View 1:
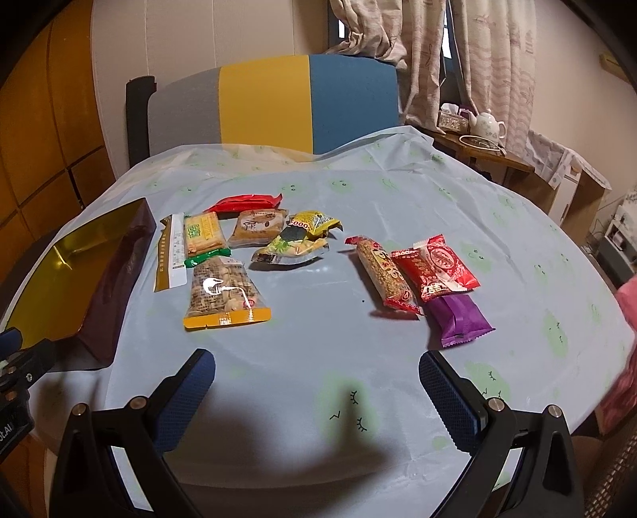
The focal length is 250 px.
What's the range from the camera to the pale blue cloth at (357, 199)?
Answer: 38.5 cm
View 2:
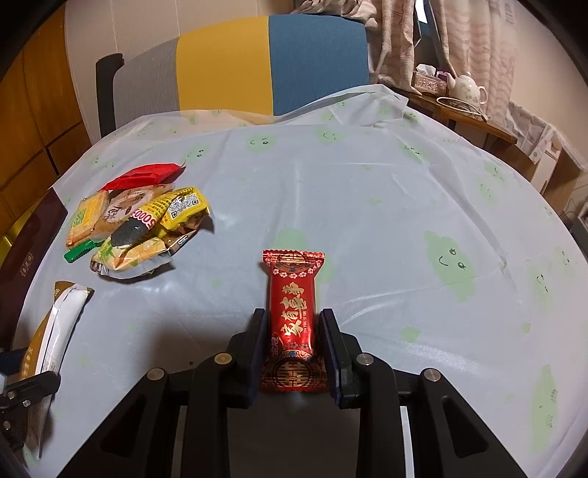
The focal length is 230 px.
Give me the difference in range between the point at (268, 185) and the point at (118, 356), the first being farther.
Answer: 10.7 cm
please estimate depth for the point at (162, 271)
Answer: 14.6 cm
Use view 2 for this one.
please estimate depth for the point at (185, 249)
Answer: 16.0 cm
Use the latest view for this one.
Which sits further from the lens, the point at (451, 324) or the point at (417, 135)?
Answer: the point at (417, 135)
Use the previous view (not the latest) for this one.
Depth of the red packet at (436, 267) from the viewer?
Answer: 24.6 cm
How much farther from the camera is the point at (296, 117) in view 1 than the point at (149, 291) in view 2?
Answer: 67.7 cm
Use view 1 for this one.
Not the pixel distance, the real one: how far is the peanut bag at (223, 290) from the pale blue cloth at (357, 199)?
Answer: 27.1 cm
